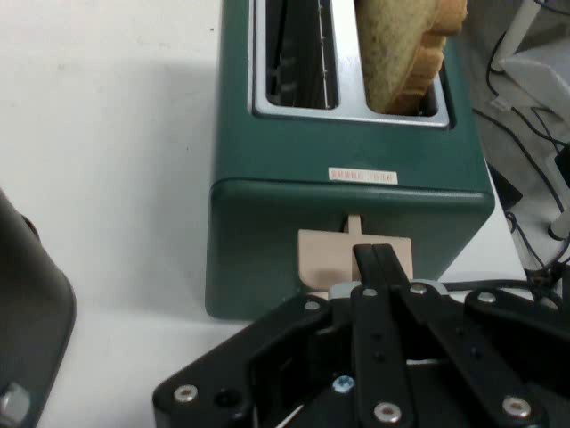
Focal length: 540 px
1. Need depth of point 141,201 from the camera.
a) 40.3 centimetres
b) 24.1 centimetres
a) 40.3 centimetres
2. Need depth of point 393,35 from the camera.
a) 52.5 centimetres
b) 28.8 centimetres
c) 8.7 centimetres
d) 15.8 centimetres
b) 28.8 centimetres
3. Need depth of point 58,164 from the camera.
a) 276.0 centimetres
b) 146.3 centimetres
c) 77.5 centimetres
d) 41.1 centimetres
d) 41.1 centimetres
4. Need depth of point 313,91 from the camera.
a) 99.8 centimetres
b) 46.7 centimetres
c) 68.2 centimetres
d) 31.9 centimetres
d) 31.9 centimetres
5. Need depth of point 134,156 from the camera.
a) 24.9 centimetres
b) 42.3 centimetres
b) 42.3 centimetres
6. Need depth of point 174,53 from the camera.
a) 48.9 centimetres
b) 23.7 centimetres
a) 48.9 centimetres
